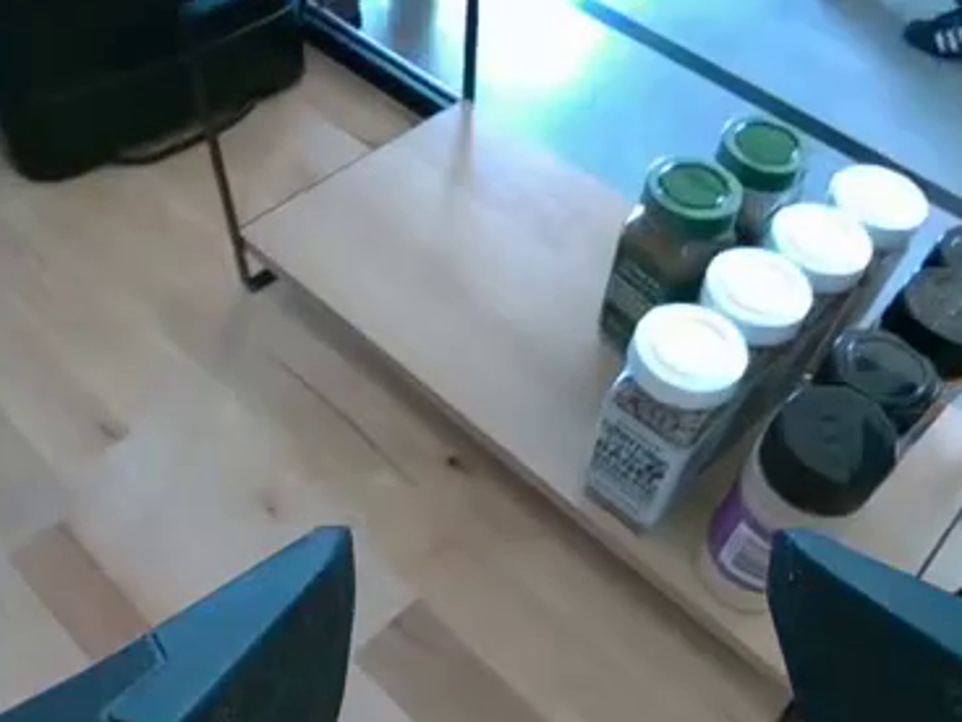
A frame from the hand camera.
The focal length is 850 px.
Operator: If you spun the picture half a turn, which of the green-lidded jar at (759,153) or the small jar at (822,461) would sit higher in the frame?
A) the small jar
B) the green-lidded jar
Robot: A)
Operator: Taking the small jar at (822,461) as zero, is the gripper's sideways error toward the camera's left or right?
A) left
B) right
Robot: A)
